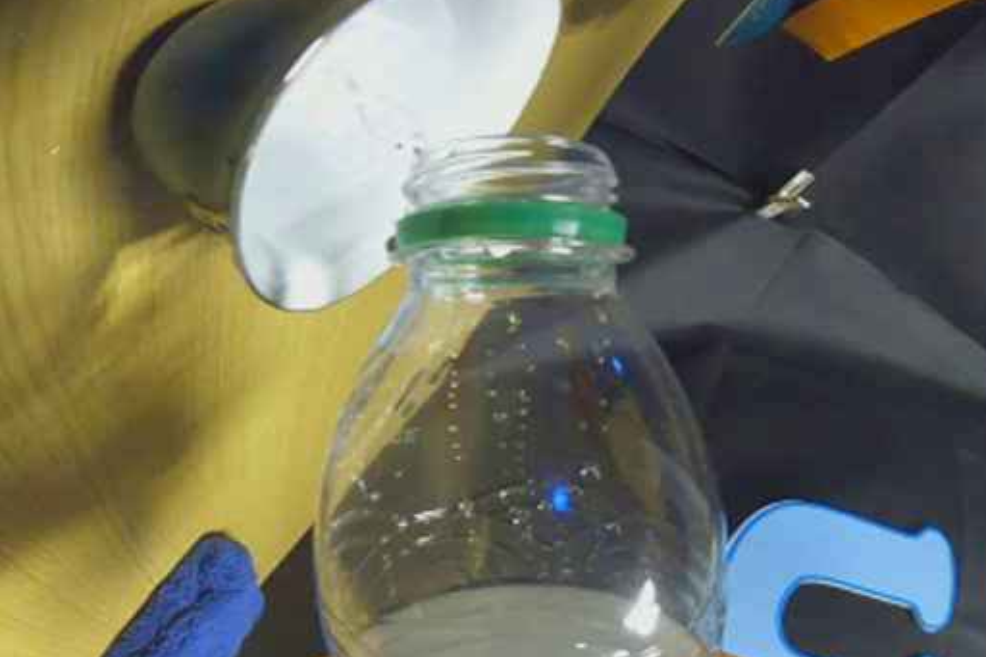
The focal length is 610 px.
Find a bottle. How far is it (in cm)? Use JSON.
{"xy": [517, 501], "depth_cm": 7.9}
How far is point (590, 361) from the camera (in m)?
0.084
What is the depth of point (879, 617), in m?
0.488
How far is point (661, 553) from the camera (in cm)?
8.3
